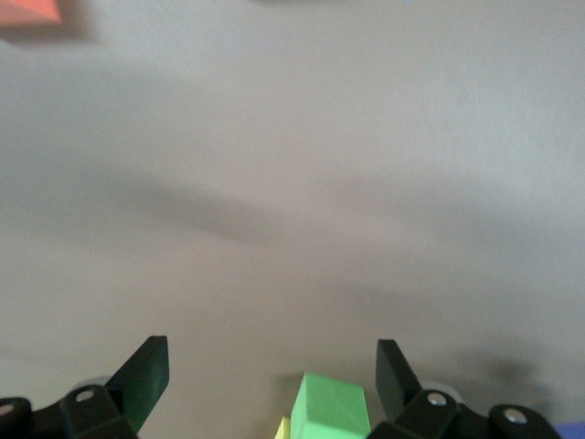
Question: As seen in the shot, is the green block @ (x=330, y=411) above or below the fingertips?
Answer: below

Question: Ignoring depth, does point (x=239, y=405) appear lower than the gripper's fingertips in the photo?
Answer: yes

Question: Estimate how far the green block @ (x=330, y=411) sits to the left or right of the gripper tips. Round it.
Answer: right 4 centimeters

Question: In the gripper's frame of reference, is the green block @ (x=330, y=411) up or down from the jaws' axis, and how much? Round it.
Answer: down 12 centimeters

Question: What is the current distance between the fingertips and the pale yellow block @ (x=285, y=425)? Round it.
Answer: about 25 centimeters

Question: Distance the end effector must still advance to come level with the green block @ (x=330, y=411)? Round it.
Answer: about 15 centimeters

